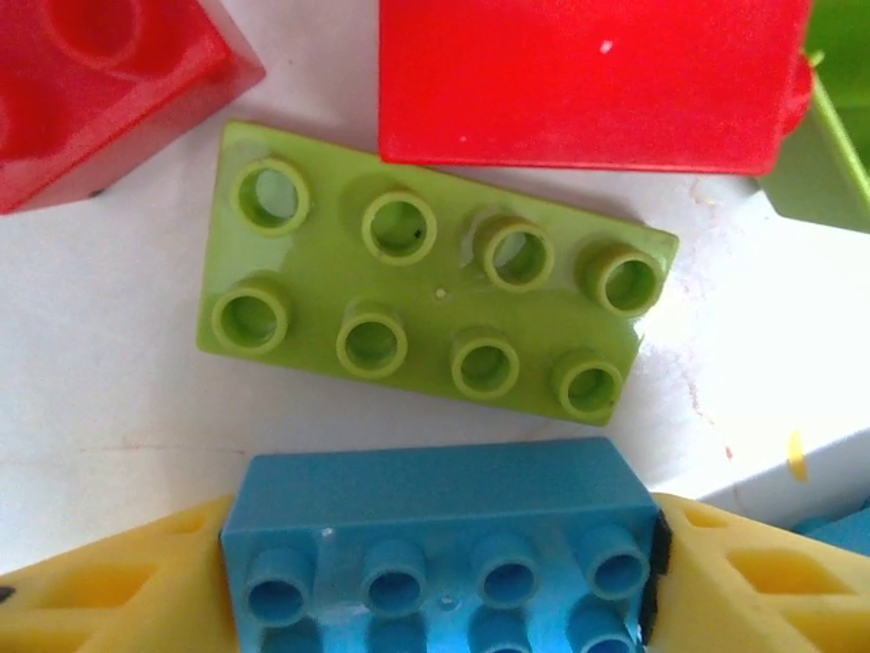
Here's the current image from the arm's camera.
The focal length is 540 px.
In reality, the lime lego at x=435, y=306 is 30 mm wide.
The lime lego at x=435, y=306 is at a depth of 74 mm.
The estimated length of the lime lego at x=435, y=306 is 61 mm.
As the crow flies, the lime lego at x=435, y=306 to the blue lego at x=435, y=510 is 29 mm.
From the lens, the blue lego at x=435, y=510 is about 76 mm away.
